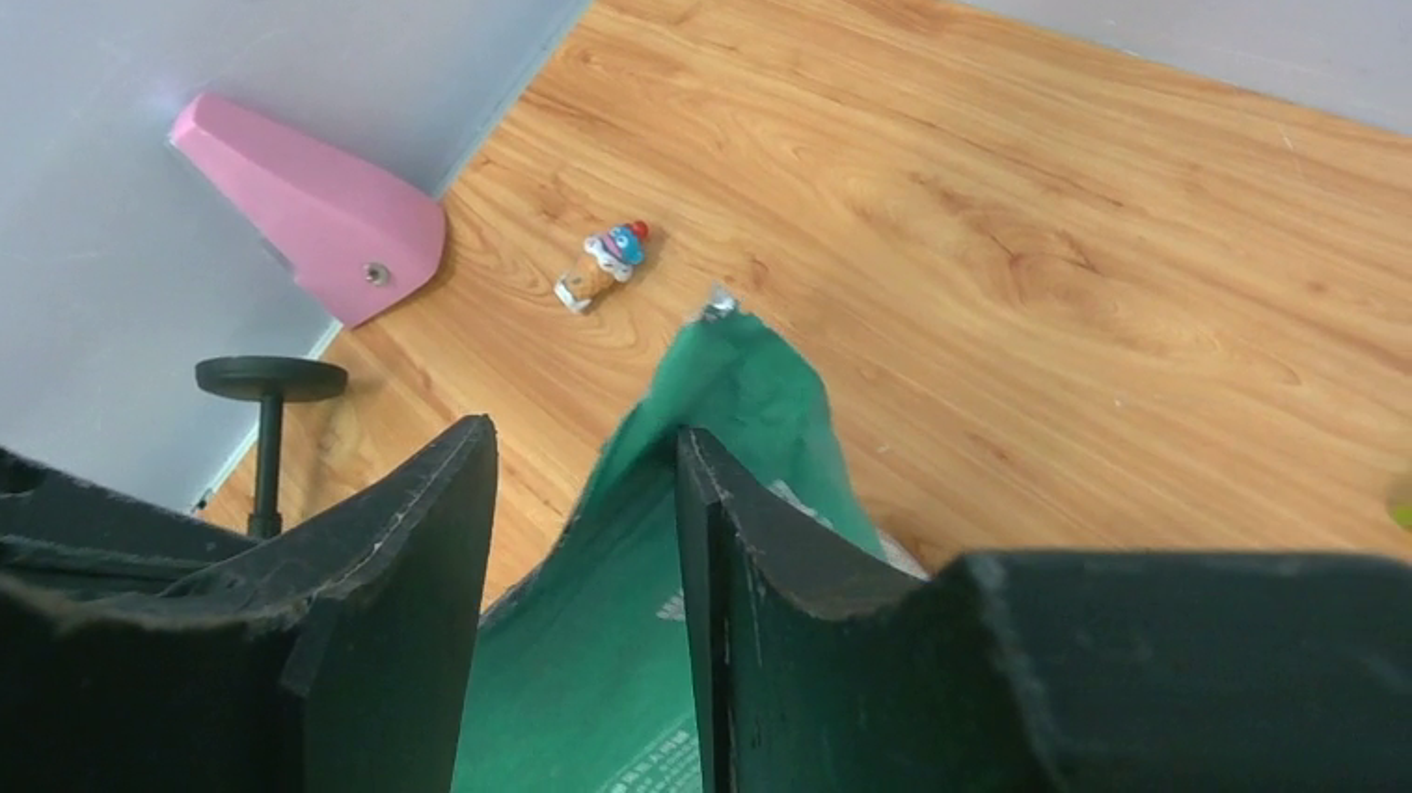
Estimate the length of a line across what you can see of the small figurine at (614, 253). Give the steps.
True size: about 8.1 cm
Opposite edges: (557, 295), (649, 229)
Size in pixels = sqrt((649 - 557)^2 + (295 - 229)^2) = 113 px
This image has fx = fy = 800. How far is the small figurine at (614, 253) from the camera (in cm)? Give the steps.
Depth = focal length * true size / size in pixels = 800 * 8.1 / 113 = 57.3 cm
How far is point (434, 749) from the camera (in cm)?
10.1
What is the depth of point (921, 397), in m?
0.475
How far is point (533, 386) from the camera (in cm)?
58.7
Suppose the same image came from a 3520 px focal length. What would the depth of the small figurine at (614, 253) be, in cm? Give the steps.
Depth = focal length * true size / size in pixels = 3520 * 8.1 / 113 = 252.3 cm
